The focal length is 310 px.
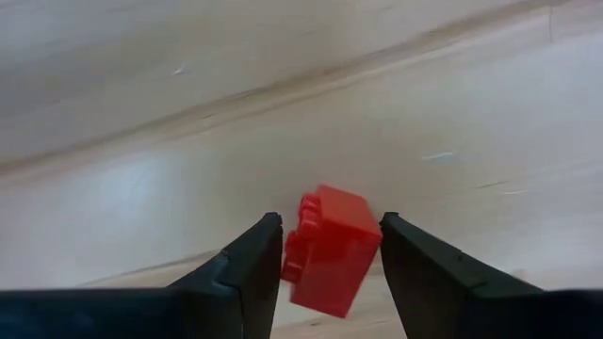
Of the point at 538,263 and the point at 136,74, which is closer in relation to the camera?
the point at 136,74

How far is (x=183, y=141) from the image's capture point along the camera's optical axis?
0.113 metres

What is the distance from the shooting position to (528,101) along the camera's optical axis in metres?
0.110

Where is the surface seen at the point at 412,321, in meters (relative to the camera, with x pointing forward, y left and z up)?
(0.081, -0.029, -0.040)

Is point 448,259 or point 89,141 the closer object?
point 448,259

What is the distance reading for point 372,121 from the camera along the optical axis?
11.1 cm

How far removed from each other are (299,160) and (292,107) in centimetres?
2.0

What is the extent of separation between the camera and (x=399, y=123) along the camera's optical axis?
11.2 centimetres

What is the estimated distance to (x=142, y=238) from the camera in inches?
4.87

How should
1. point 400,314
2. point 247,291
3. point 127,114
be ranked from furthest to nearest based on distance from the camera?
1. point 127,114
2. point 400,314
3. point 247,291

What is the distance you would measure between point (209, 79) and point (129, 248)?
0.077m

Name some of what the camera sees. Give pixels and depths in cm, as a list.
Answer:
- small red block [330,249]: 9.2 cm

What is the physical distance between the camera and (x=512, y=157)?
11.6cm

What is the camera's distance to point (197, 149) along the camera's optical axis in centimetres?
11.4

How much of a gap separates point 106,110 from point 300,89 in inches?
2.76

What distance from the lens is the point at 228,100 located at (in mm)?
109

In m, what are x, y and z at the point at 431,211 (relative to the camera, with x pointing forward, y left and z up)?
(0.122, -0.051, -0.016)
